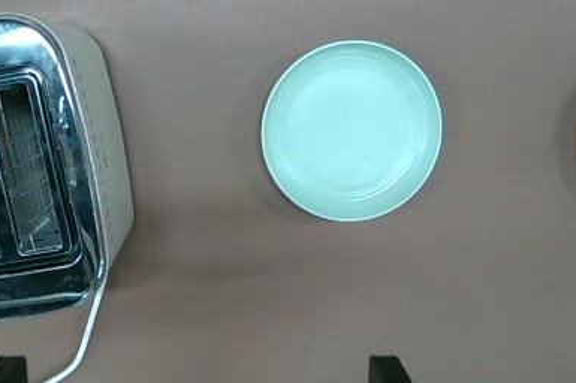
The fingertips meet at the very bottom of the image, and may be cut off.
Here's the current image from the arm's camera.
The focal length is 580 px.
- Distance and direction, both horizontal and vertical, from the gripper's aim to the toaster?
[1] right: 18.1cm, down: 5.2cm [2] left: 18.1cm, up: 5.2cm [3] left: 18.1cm, down: 5.2cm [4] right: 18.1cm, up: 5.2cm
- 2
- Along the direction of approach, how far does the toaster lie ahead of the tips?
[1] 31.6cm [2] 16.2cm
- 1
